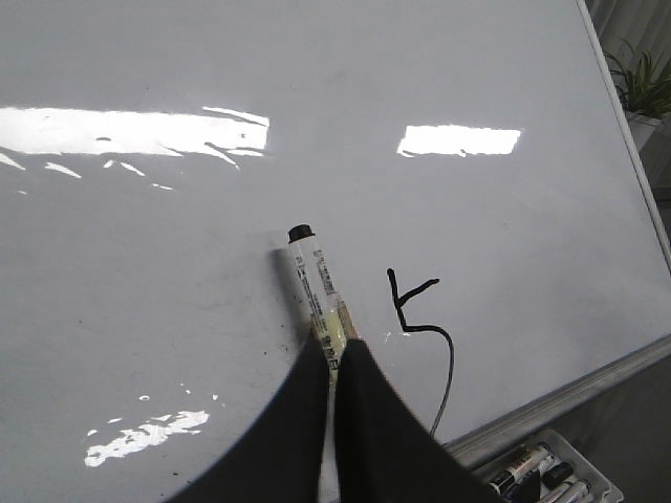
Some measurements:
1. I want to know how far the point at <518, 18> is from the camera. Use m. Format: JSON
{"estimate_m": 0.544}
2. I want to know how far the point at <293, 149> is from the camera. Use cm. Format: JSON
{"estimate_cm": 31.9}
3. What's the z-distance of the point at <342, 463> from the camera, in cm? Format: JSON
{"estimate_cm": 9.7}
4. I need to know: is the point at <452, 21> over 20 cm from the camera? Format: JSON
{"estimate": true}
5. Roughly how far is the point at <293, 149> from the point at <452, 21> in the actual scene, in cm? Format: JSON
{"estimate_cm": 24.0}
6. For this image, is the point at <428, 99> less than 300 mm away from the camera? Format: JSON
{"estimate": false}
